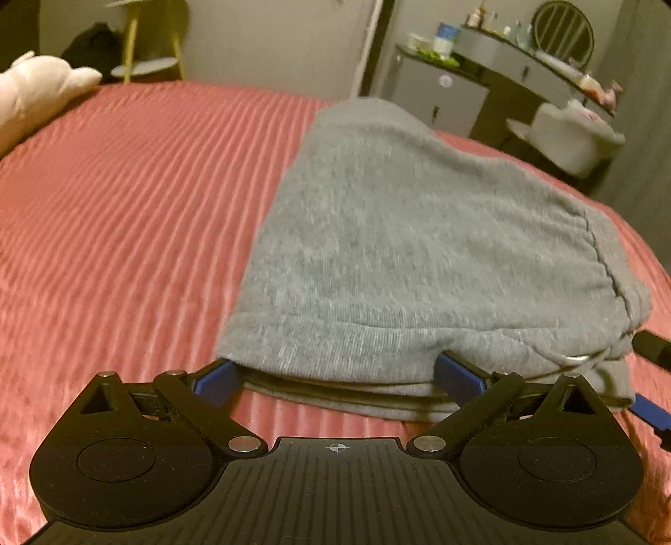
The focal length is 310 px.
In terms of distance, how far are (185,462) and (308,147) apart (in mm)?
229

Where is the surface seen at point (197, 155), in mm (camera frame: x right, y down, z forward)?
(-153, -133, 285)

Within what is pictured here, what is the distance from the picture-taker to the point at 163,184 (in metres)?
0.247

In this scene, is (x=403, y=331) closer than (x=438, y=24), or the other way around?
(x=403, y=331)

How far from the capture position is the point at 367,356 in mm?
136

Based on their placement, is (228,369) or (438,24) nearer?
(228,369)

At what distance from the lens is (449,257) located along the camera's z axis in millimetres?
207

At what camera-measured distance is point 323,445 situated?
6.2 centimetres

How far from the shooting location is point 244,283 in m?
0.160

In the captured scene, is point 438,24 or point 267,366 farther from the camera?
point 438,24

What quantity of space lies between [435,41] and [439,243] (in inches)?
68.30

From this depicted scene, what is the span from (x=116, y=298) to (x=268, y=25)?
1.960m

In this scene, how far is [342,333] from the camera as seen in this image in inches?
5.53

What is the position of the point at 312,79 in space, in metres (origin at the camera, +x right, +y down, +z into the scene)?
(-0.183, -1.244, 1.628)

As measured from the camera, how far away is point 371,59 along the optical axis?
1286 millimetres

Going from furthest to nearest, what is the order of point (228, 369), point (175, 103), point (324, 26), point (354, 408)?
point (324, 26) > point (175, 103) > point (354, 408) > point (228, 369)

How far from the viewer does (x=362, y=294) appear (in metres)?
0.166

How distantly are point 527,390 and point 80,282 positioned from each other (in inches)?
10.26

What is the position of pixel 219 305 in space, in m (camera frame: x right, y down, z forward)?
(-0.076, 0.016, 0.185)

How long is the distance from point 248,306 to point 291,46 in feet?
6.418

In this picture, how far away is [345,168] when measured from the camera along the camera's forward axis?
21.6 centimetres

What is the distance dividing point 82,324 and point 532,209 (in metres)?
0.381

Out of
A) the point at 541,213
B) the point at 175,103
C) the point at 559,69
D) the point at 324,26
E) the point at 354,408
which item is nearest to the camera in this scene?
the point at 354,408
